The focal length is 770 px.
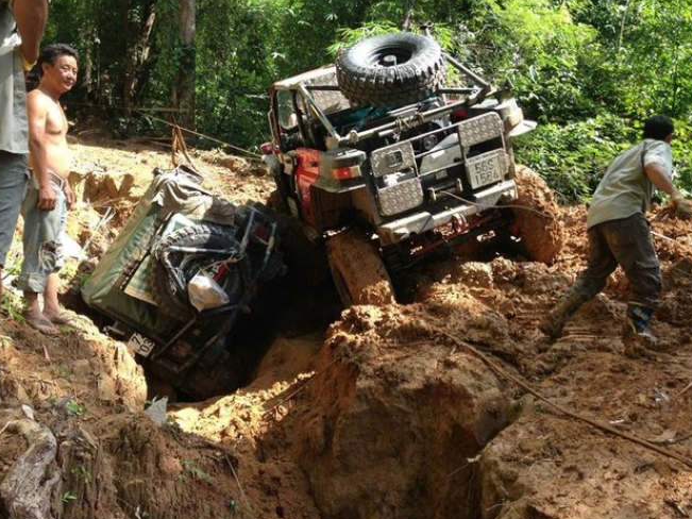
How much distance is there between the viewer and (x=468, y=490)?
422 cm

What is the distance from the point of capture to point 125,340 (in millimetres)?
6638

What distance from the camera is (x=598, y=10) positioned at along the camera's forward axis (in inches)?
593

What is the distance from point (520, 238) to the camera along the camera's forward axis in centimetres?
682

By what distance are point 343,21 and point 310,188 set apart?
337 inches

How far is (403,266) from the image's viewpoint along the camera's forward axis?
21.3 ft

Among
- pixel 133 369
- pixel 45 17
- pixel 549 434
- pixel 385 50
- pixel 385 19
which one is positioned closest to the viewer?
pixel 45 17

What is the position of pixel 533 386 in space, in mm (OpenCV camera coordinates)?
(1098, 745, 4529)

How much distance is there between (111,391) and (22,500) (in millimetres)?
2236

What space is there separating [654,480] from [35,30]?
319 cm

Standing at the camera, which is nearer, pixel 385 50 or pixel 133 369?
pixel 133 369

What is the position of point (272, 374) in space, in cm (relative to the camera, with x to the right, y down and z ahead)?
(-62, 98, 658)

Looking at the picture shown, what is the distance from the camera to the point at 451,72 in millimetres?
8920

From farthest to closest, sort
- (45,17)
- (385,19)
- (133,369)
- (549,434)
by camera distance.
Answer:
(385,19)
(133,369)
(549,434)
(45,17)

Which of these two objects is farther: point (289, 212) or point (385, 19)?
point (385, 19)

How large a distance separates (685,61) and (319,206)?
5.94 meters

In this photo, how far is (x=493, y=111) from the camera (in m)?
6.28

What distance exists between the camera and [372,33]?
11.1 metres

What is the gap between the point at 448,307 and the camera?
18.2 feet

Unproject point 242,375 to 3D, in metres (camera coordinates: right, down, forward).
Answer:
(-0.95, 1.07, 7.13)

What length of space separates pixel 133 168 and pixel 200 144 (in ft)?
9.46

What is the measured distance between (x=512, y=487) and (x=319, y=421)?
1842mm

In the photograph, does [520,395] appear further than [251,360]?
No
